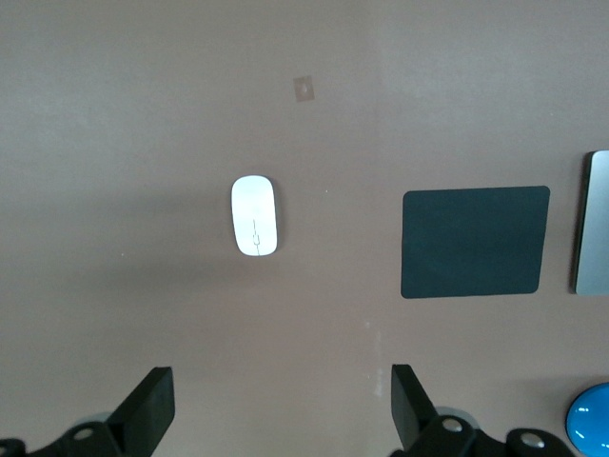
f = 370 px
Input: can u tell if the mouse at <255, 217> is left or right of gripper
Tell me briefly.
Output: Easy: left.
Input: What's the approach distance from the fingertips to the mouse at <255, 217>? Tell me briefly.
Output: Around 35.4 centimeters to go.
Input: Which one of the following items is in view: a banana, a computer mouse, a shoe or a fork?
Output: Mouse
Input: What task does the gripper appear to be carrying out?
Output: Apparently handling items on a surface
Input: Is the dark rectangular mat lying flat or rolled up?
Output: The dark rectangular mat is lying flat.
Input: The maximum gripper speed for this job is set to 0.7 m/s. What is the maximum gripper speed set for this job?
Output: 0.7 m/s
